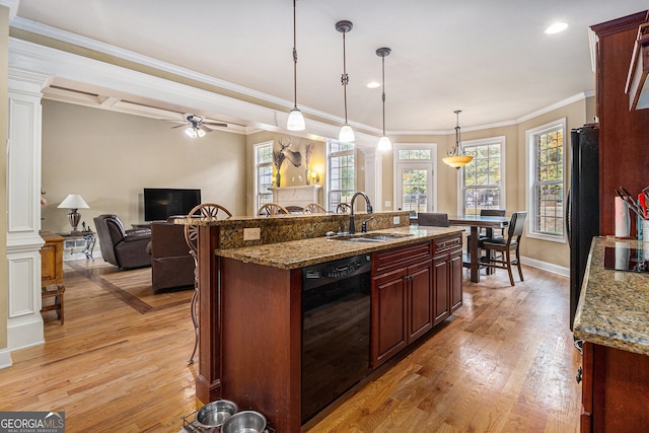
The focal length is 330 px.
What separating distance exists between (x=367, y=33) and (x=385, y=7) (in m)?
0.42

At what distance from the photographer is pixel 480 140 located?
677 cm

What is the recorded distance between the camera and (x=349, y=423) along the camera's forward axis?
177cm

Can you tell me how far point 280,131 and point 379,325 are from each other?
362 centimetres

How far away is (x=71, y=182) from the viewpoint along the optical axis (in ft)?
22.1

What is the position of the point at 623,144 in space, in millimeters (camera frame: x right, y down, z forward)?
(1796, -433, 1977)

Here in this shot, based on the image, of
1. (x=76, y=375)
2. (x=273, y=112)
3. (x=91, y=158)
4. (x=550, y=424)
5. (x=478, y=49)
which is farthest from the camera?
(x=91, y=158)

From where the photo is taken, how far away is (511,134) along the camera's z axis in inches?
249

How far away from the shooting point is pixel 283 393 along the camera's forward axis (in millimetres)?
1603

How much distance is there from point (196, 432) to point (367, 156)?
20.5 ft

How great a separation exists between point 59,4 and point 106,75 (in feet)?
2.37

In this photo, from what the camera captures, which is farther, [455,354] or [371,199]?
[371,199]

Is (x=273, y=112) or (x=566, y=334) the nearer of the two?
(x=566, y=334)

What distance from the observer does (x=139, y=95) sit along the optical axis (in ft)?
11.5

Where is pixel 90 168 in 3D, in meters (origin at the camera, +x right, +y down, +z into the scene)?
(-4.95, -1.01, 6.96)

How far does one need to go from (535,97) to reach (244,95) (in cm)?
433

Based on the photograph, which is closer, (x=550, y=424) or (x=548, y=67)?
(x=550, y=424)

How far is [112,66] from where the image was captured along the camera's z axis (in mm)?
3309

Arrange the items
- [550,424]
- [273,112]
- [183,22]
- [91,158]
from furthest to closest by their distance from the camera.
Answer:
1. [91,158]
2. [273,112]
3. [183,22]
4. [550,424]

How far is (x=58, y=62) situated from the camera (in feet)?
9.76

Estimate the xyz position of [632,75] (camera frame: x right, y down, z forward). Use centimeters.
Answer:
(127, -58, 136)

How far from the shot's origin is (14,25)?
2.79 metres

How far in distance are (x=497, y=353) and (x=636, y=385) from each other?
81.8 inches
